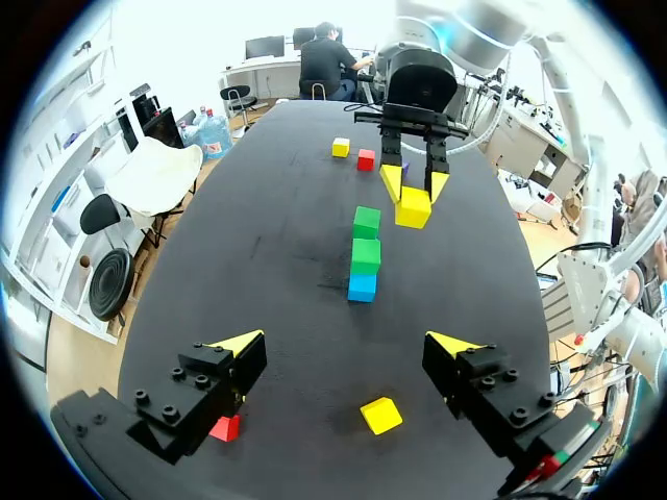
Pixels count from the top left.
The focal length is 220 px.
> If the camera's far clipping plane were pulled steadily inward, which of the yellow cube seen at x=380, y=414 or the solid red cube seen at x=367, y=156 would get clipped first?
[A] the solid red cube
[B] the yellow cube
[A]
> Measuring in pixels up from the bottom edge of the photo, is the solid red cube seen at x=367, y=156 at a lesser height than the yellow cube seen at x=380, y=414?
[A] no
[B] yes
[A]
